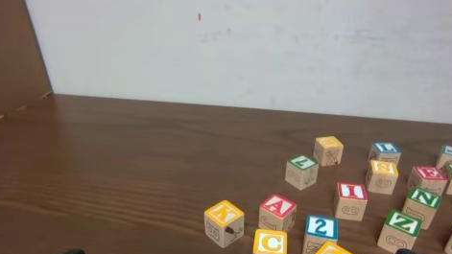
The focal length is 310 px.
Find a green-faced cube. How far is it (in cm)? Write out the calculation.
Location: (301, 167)
Opposite edges: (300, 189), (303, 156)
Apparent span = √((303 - 300)² + (189 - 156)²) = 33 px
Physical span ≈ 4.3 cm
Depth = focal length × physical span / apparent span = 310 × 4.3 / 33 = 40.4 cm
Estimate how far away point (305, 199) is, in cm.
38.2
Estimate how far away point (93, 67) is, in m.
0.652
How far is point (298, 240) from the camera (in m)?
0.325
